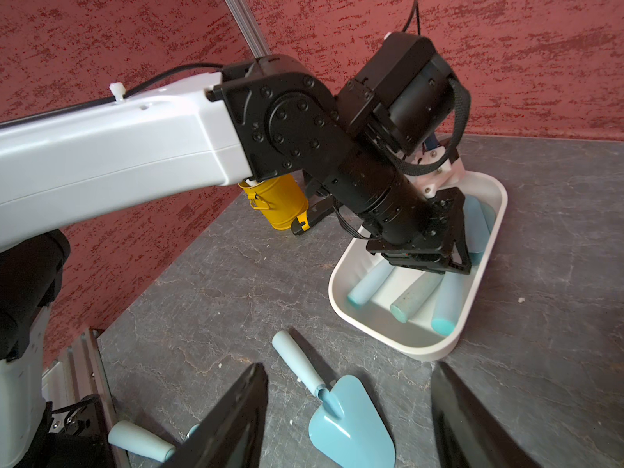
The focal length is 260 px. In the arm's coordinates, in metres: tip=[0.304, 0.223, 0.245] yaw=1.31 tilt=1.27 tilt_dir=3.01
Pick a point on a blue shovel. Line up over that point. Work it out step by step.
Blue shovel: at (348, 433)
Going straight down, the gripper lands at: (435, 461)
Error right in the image ~ -0.079 m
Error up in the image ~ 0.021 m
Image right, in the arm's axes = (cos(yaw), sin(yaw)) = (cos(1.31), sin(1.31)) = (0.258, 0.966)
Image up, in the arm's axes = (-sin(yaw), cos(yaw)) = (-0.966, 0.258)
Move = error right * image right + error up * image up = -0.079 * (0.258, 0.966) + 0.021 * (-0.966, 0.258) = (-0.041, -0.071) m
Target = tip + move = (0.304, 0.223) + (-0.041, -0.071) = (0.263, 0.152) m
Distance to move = sqrt((-0.041)**2 + (-0.071)**2) = 0.082 m
Lined up before moving (within 0.02 m)? 0.082 >= 0.02, so no
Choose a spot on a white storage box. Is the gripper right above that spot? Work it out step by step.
White storage box: at (486, 189)
Going straight down, the gripper lands at: (435, 461)
Error right in the image ~ 0.133 m
Error up in the image ~ 0.257 m
Image right, in the arm's axes = (cos(yaw), sin(yaw)) = (cos(1.31), sin(1.31)) = (0.258, 0.966)
Image up, in the arm's axes = (-sin(yaw), cos(yaw)) = (-0.966, 0.258)
Move = error right * image right + error up * image up = 0.133 * (0.258, 0.966) + 0.257 * (-0.966, 0.258) = (-0.214, 0.195) m
Target = tip + move = (0.304, 0.223) + (-0.214, 0.195) = (0.090, 0.418) m
Distance to move = sqrt((-0.214)**2 + 0.195**2) = 0.290 m
Lined up (within 0.02 m)? 0.290 >= 0.02, so no
